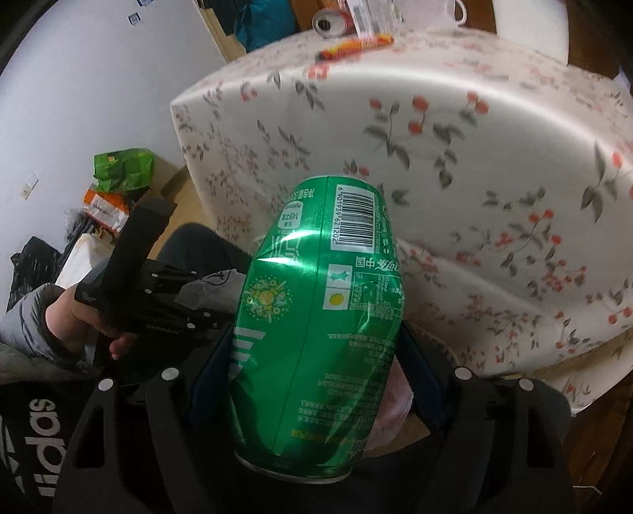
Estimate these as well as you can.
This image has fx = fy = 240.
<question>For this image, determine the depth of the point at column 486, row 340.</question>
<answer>11.9 inches</answer>
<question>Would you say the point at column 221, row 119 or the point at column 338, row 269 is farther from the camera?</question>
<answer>The point at column 221, row 119</answer>
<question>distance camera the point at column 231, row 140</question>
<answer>13.1 inches</answer>
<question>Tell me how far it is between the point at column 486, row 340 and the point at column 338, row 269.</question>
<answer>13.9 inches</answer>
